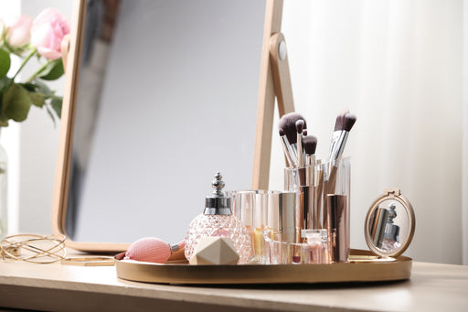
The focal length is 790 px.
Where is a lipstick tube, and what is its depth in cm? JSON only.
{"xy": [338, 227], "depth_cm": 92.1}
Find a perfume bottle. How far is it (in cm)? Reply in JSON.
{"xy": [218, 223], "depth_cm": 94.2}
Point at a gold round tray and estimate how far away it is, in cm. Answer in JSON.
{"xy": [269, 272], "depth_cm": 83.7}
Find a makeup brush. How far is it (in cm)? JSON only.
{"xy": [339, 151], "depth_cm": 97.2}
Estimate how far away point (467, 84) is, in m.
1.283
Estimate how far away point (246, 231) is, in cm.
95.7
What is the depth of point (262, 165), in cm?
114.4
